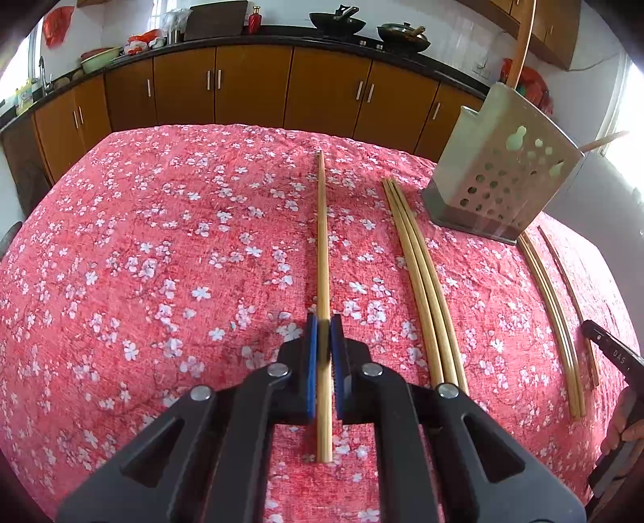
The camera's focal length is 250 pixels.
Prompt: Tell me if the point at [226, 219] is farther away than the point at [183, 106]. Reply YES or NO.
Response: NO

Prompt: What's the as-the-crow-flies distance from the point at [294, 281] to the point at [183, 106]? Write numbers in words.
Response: one hundred thirty-nine centimetres

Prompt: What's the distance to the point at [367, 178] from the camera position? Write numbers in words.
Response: twenty-four centimetres

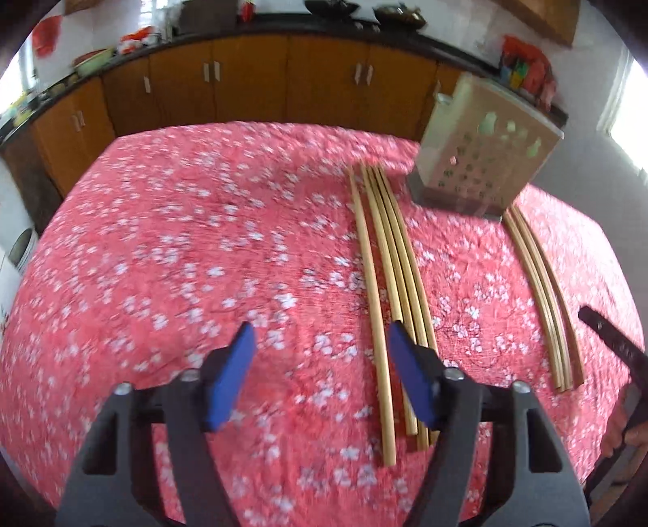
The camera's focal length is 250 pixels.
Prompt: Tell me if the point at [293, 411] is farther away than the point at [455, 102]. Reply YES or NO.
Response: NO

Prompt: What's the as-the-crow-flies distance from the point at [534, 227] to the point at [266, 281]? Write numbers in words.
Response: thirty-seven centimetres

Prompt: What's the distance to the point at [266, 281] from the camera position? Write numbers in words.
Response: seventeen centimetres

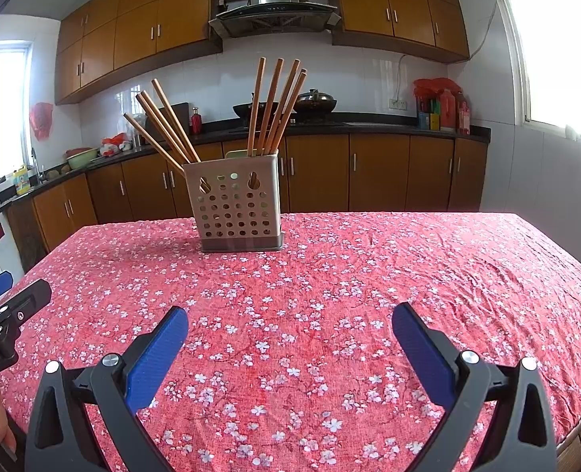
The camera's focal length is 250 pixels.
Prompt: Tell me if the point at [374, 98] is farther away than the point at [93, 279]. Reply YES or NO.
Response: YES

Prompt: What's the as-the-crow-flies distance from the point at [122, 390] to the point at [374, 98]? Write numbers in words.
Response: two hundred eighteen centimetres

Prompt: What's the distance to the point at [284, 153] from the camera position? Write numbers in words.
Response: one hundred thirty-nine centimetres

